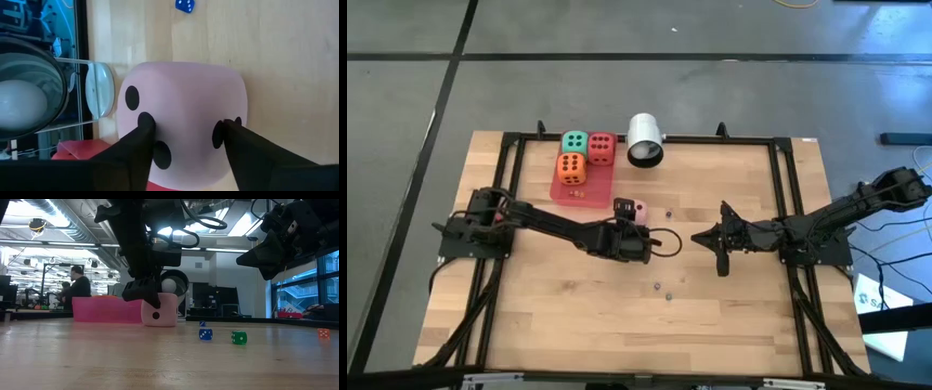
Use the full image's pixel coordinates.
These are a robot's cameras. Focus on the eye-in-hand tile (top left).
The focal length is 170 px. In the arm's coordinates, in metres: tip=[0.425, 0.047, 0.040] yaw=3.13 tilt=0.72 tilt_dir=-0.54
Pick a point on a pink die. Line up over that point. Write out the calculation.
Pink die: pixel (182, 116)
Going straight down, the gripper lands at: (186, 127)
Gap right in the picture ≈ 0.010 m, after correcting for the viewing angle (in raw pixels, the point is left of the landing spot)
Gap up in the picture ≈ 0.009 m
Picture right, in the arm's axes = (cos(yaw), sin(yaw)) = (cos(3.13), sin(3.13)) = (-1.000, 0.012)
Picture up, in the arm's axes = (-sin(yaw), cos(yaw)) = (-0.012, -1.000)
Move = gap right × picture right + gap up × picture up = 0.010 × (-1.000, 0.012) + 0.009 × (-0.012, -1.000) = (-0.010, -0.009) m
Target = tip + move = (0.425, 0.047) + (-0.010, -0.009) = (0.415, 0.038) m
Distance to move = √((-0.010)² + (-0.009)²) = 0.013 m
Lined up already (within 0.02 m)? 0.013 < 0.02, so yes
